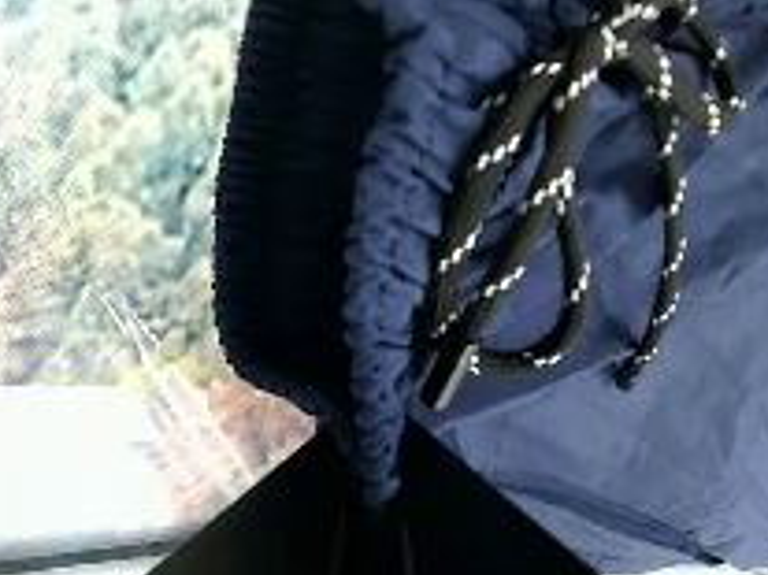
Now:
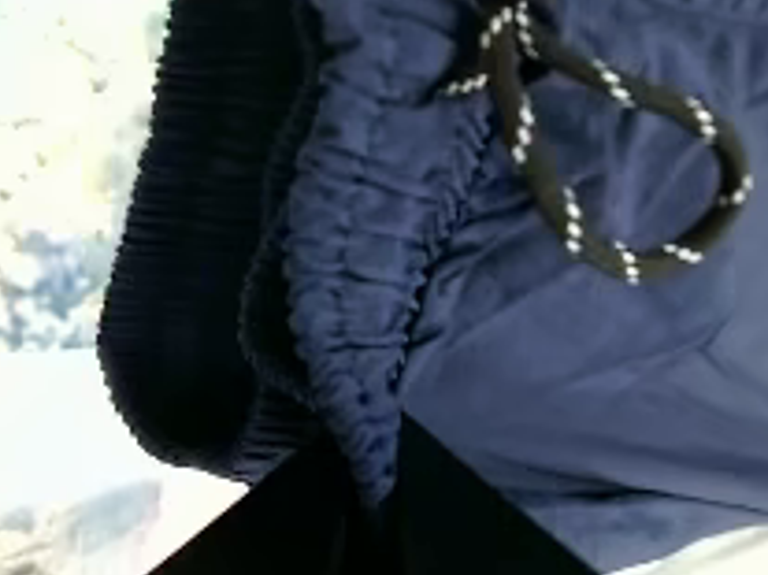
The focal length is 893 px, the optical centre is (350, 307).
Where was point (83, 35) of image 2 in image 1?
out of view
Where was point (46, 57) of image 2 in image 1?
out of view
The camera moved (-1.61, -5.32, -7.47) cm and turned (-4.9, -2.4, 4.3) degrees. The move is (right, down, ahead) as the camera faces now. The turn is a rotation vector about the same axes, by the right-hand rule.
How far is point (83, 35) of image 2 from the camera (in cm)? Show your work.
Same point in image 1: out of view, so can't triangulate
Depth by eye ≈ 14.4 cm
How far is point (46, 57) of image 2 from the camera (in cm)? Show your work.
Same point in image 1: out of view, so can't triangulate
Depth by eye ≈ 14.3 cm
